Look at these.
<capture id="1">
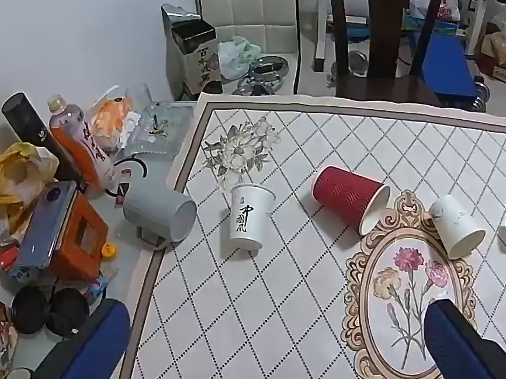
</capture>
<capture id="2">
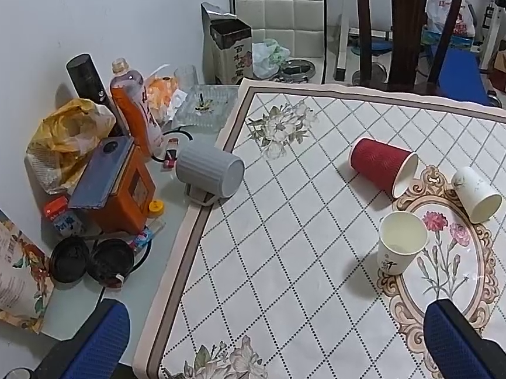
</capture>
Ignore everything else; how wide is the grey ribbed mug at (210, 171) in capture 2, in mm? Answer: 132
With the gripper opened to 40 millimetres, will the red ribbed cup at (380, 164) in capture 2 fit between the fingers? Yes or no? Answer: no
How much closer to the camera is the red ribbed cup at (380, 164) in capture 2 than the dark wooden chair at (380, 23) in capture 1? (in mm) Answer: 564
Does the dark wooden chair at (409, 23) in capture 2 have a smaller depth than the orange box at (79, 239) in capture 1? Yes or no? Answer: no
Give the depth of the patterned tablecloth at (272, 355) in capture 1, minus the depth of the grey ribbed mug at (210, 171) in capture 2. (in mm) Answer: -133
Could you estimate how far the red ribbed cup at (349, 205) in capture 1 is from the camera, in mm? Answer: 544
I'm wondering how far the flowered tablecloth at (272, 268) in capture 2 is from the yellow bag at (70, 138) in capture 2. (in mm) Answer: 427
